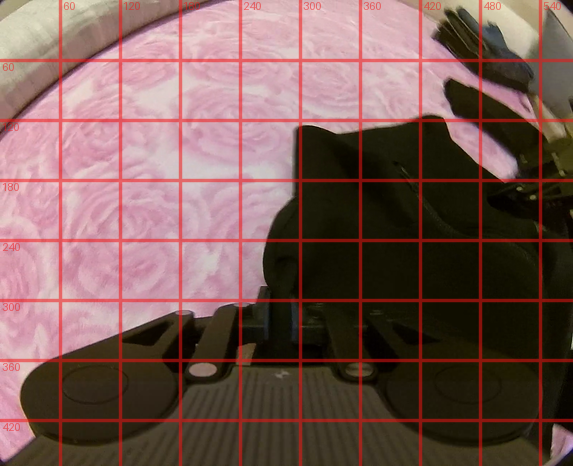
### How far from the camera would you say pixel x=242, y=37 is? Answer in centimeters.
Around 29.1 centimetres

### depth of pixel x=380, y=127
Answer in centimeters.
Around 24.3 centimetres

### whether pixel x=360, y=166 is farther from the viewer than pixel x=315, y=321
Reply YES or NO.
YES

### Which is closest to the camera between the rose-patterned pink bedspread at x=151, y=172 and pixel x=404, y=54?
The rose-patterned pink bedspread at x=151, y=172

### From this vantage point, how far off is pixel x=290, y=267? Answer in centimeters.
Around 15.2 centimetres

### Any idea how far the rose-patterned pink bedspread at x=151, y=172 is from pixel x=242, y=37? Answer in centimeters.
Around 24.4 centimetres

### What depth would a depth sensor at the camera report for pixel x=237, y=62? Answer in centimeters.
Around 26.3 centimetres

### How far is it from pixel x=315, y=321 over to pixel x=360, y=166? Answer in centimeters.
Around 14.3 centimetres

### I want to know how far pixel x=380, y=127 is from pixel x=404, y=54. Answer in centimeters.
Around 26.8 centimetres

